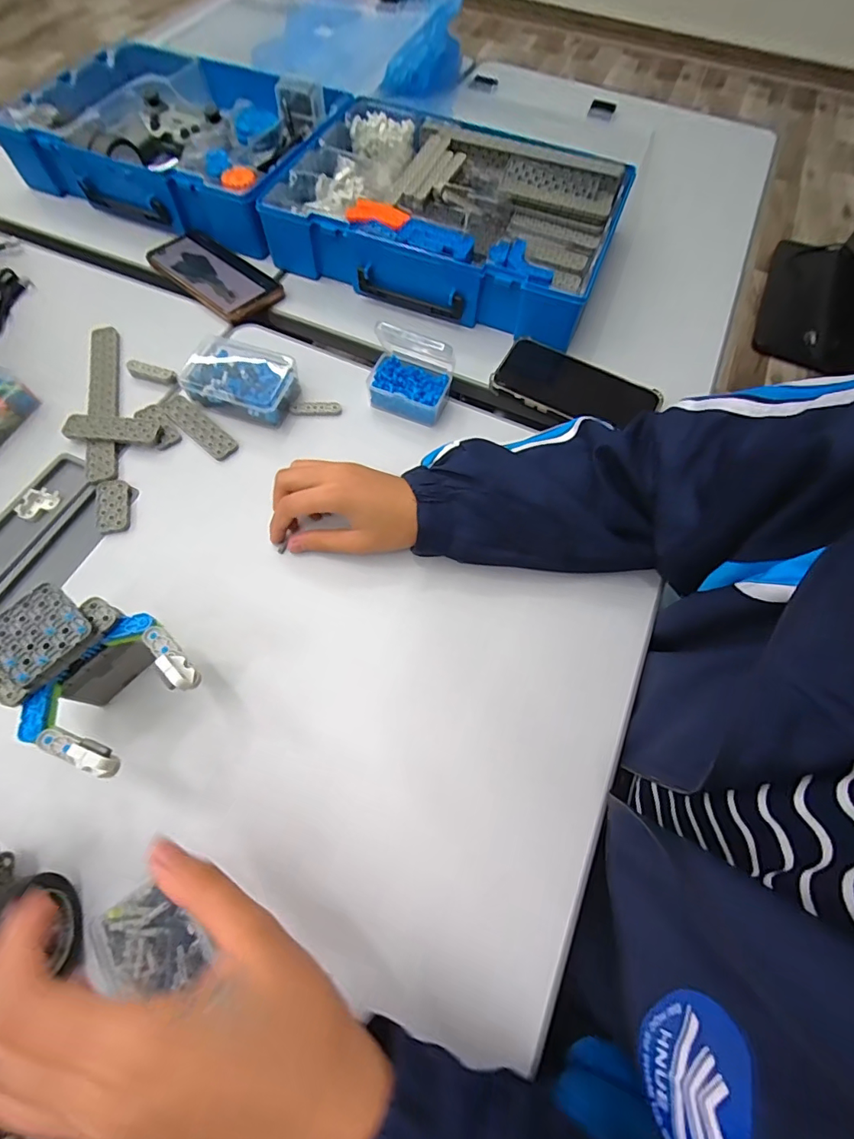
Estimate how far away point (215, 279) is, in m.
0.535
